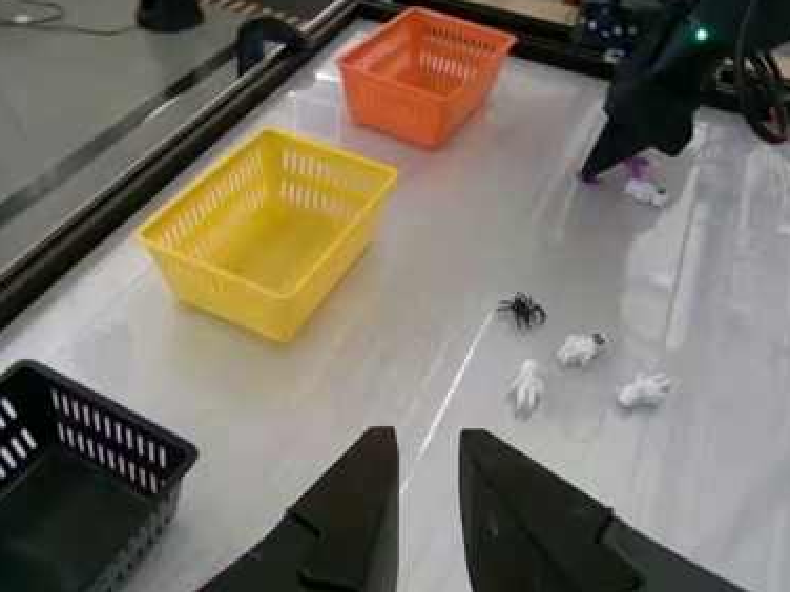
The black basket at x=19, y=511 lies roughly 30.7 centimetres from the fingertips.
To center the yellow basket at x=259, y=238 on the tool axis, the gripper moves 9.2 centimetres left and 4.4 centimetres down.
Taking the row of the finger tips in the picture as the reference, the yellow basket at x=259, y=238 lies above it.
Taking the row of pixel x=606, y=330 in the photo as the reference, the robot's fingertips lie below it.
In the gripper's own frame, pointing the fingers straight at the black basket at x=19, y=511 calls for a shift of 18.8 centimetres left and 14.3 centimetres down.
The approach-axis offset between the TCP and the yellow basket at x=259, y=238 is 39.9 centimetres.
